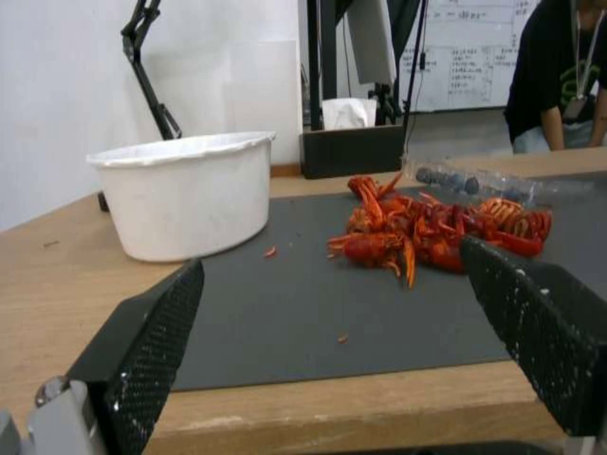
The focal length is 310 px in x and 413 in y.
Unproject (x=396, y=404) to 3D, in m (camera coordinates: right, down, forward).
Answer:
(0.050, 0.071, 0.166)

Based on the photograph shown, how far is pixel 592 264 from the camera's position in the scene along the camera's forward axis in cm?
28.0

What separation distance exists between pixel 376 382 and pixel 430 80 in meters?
2.616

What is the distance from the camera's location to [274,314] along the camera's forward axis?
24.5 cm

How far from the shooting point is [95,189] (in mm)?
767

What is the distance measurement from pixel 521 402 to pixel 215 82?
29.31 inches

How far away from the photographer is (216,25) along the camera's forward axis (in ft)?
2.345

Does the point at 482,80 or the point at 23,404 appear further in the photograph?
the point at 482,80

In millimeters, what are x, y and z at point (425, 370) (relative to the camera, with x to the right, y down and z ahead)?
(74, 63, 186)

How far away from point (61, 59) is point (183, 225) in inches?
25.27

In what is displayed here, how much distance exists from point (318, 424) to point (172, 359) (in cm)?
9.6

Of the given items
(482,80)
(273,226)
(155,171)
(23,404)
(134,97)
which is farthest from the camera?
(482,80)

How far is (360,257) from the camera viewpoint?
0.987 ft

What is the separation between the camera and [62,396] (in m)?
0.060

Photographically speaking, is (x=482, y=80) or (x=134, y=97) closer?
(x=134, y=97)

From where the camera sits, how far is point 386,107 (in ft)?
6.522

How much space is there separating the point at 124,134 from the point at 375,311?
2.435 feet

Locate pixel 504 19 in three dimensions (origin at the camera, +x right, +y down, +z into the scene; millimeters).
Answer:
(1540, -1219, 2345)

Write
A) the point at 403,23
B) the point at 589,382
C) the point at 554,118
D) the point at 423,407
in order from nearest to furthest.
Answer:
the point at 589,382 < the point at 423,407 < the point at 403,23 < the point at 554,118

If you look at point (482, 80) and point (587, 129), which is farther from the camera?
point (482, 80)

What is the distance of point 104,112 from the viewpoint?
2.410ft

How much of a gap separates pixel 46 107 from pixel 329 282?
81.1 centimetres

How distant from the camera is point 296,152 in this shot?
0.753 metres
